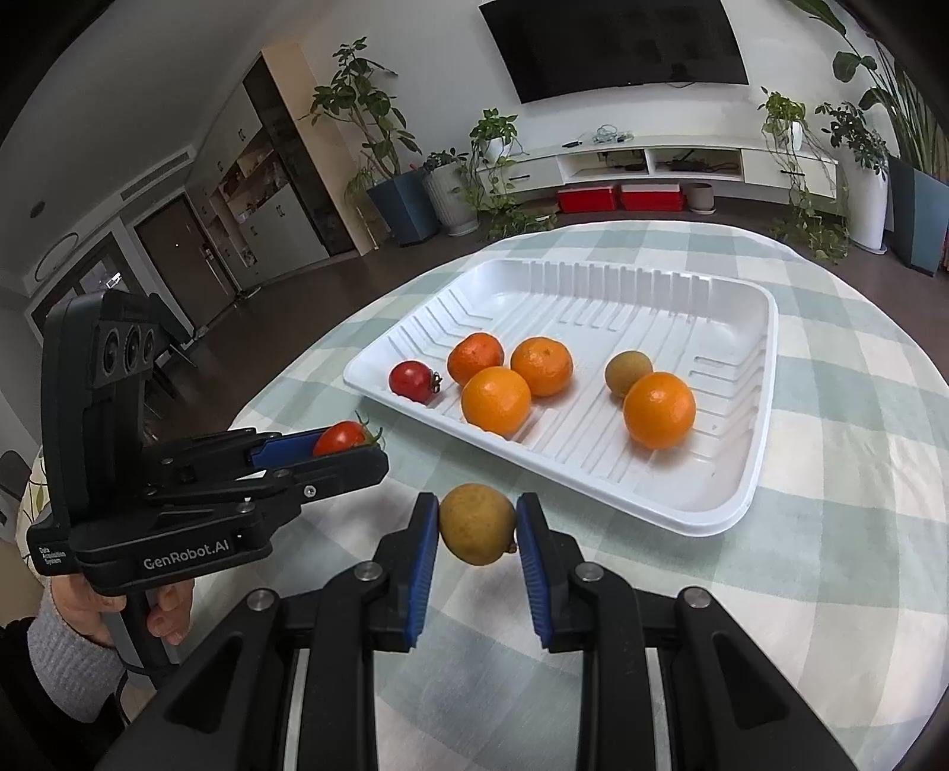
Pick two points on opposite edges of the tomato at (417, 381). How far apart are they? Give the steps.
True size ≈ 3.6 cm
Edges: (390, 371), (439, 390)
Apparent size = sqrt((439 - 390)^2 + (390 - 371)^2) = 53 px
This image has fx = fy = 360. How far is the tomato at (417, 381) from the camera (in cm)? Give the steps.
Distance from the camera = focal length * true size / apparent size = 360 * 3.6 / 53 = 24.5 cm
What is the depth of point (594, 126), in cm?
153.9
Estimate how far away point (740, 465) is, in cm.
11.8
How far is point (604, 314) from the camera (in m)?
0.268
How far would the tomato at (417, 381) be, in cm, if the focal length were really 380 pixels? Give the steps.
Distance from the camera = focal length * true size / apparent size = 380 * 3.6 / 53 = 25.8 cm
